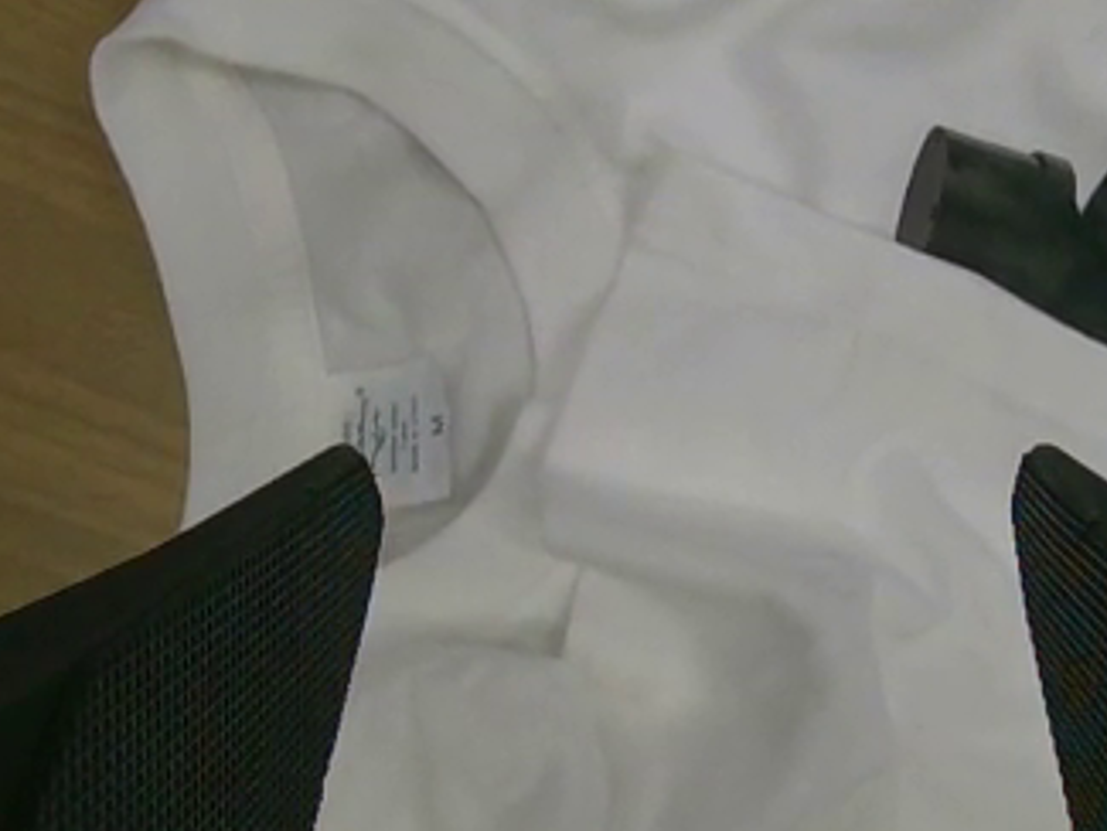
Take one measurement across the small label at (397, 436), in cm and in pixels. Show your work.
Physical size ~ 2.8 cm
Endpoints: (384, 371), (411, 504)
Size in the image = sqrt((411 - 384)**2 + (504 - 371)**2) = 136 px
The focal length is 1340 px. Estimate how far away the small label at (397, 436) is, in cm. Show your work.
Distance = focal length * physical size / size in the image = 1340 * 2.8 / 136 = 27.6 cm
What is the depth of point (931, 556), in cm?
29.0
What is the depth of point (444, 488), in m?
0.28
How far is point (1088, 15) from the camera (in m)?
0.31
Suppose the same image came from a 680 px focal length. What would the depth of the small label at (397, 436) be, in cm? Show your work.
Distance = focal length * physical size / size in the image = 680 * 2.8 / 136 = 14.0 cm
